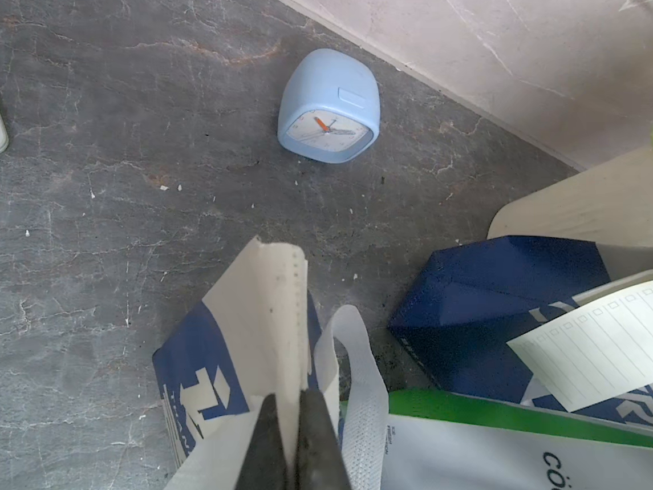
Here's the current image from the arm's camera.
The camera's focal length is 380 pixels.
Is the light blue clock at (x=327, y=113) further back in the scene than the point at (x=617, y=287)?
yes
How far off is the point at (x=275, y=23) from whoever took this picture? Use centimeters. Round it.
44 cm
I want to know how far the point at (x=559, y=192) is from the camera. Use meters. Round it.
0.49 m
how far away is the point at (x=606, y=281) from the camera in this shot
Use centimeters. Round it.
29 cm
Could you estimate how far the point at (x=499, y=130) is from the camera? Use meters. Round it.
0.62 m
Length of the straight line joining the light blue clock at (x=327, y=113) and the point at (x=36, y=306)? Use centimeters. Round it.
29 cm
